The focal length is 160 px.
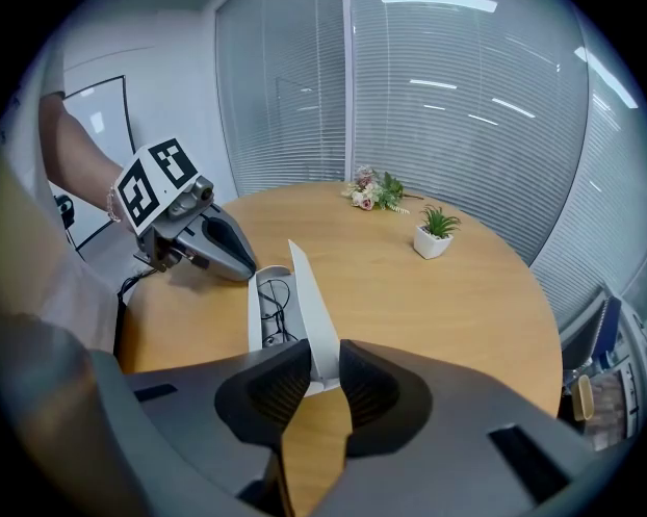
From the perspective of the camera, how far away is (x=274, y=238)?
12.85 inches

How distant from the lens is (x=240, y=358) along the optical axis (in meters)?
0.068

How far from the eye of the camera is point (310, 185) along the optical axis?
0.687 metres

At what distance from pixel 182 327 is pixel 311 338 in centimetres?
19.1

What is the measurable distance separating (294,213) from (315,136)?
2.113 ft

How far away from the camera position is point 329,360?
108mm

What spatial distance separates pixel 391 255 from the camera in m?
0.272

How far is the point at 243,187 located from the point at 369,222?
4.387ft

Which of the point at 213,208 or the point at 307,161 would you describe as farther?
the point at 307,161

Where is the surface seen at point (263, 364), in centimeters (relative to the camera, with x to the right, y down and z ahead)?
(-2.9, 5.1, 6.4)

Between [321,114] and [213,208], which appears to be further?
[321,114]

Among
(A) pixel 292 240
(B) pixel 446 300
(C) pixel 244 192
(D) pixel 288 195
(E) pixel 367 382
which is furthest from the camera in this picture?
(C) pixel 244 192

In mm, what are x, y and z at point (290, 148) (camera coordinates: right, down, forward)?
(-205, -696, 862)

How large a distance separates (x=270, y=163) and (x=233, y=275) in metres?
1.095

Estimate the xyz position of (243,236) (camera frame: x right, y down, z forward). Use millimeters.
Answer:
(-122, -34, 224)

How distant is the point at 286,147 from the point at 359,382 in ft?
3.755

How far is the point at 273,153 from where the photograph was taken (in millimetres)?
940

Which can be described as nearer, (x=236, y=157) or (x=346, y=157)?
(x=346, y=157)

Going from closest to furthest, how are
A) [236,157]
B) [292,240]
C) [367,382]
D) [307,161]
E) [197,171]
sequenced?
[367,382], [197,171], [292,240], [307,161], [236,157]

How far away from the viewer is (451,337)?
5.74 inches

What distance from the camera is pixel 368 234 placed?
329 mm

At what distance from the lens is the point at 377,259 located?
264 millimetres

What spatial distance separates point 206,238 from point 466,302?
36.8 cm
